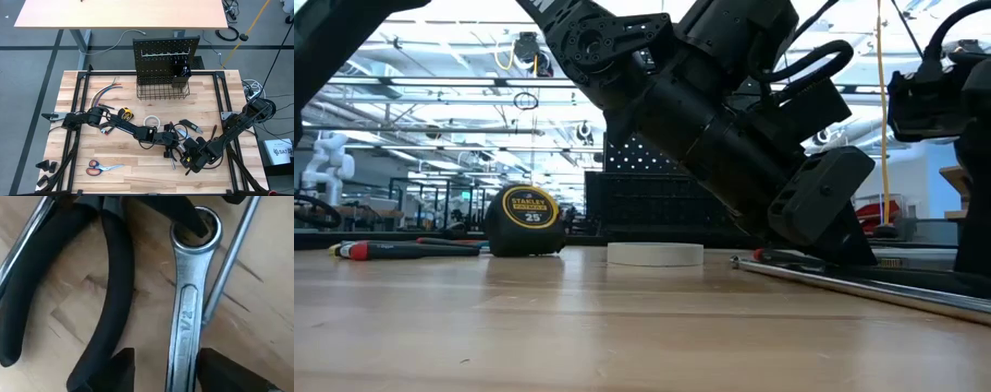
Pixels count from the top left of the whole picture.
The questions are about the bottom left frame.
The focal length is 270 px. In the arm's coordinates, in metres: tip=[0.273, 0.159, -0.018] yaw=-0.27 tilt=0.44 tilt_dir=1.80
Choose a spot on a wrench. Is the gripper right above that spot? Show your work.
Wrench: pixel (185, 338)
Going straight down, the gripper lands at: (170, 356)
Gap right in the image: about 0.006 m
Gap up in the image: about 0.008 m
Image right, in the arm's axes = (cos(yaw), sin(yaw)) = (cos(-0.27), sin(-0.27)) = (0.964, -0.267)
Image up, in the arm's axes = (-sin(yaw), cos(yaw)) = (0.267, 0.964)
Move = gap right * image right + gap up * image up = 0.006 * (0.964, -0.267) + 0.008 * (0.267, 0.964) = (0.008, 0.006) m
Goal = tip + move = (0.273, 0.159) + (0.008, 0.006) = (0.281, 0.165) m
Length of the move = sqrt(0.008^2 + 0.006^2) = 0.010 m
Lined up (within 0.02 m)? 0.010 < 0.02, so yes
